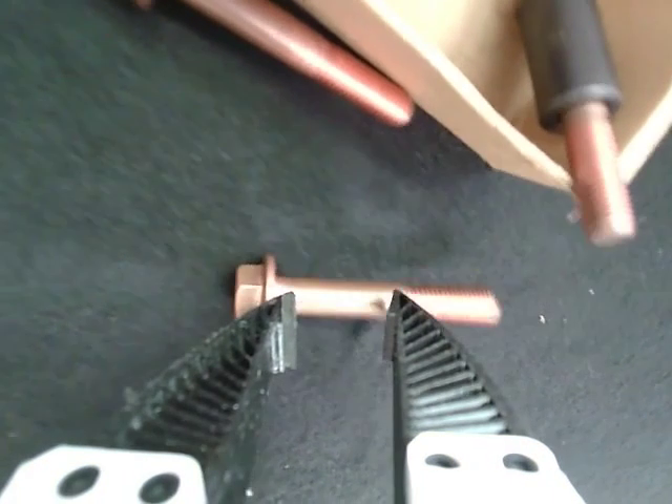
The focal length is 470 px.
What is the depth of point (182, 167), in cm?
12.2
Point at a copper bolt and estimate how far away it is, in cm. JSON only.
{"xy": [368, 300], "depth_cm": 13.7}
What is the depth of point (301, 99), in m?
0.125
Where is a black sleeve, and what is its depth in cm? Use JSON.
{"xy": [567, 47], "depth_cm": 12.0}
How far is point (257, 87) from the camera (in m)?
0.122
